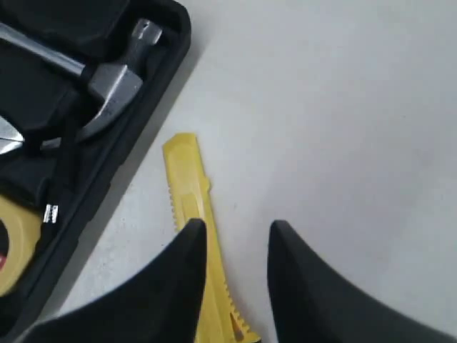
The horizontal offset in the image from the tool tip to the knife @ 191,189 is 2.2cm to the left.
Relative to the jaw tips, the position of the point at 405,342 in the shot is lower.
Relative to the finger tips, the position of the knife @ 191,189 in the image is higher.
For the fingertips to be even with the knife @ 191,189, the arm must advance 9.2cm.
